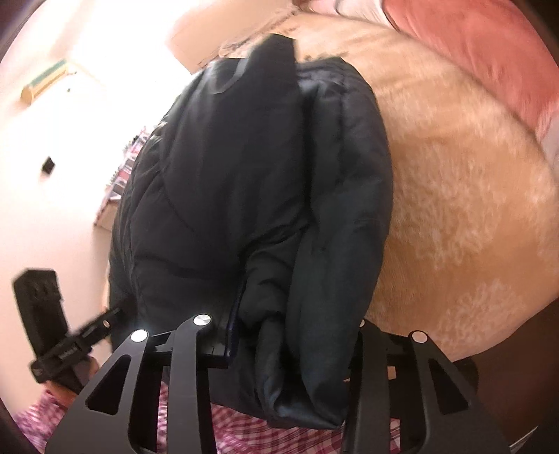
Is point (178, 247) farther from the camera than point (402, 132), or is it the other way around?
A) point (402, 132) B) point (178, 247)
A)
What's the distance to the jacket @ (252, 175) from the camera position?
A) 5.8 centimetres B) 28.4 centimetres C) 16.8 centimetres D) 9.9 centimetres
D)
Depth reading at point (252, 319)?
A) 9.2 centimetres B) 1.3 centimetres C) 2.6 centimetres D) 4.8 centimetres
A)
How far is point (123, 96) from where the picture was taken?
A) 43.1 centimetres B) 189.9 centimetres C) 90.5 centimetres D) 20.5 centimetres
B)
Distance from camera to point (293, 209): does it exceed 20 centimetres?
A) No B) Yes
A)
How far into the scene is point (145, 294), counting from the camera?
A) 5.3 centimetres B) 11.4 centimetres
B)
